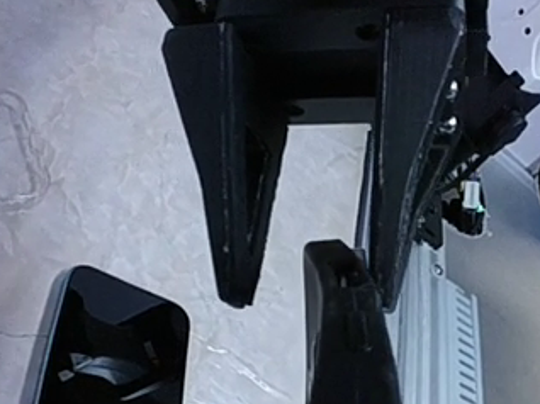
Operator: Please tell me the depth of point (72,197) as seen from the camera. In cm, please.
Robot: About 32.4cm from the camera.
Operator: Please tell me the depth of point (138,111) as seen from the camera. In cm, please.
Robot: About 39.7cm from the camera.
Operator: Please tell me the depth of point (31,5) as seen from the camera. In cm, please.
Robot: About 39.2cm from the camera.
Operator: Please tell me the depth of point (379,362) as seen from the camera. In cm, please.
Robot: About 8.1cm from the camera.
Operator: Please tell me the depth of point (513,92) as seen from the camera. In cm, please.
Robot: About 48.0cm from the camera.
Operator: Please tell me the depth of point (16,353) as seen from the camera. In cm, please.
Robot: About 25.3cm from the camera.
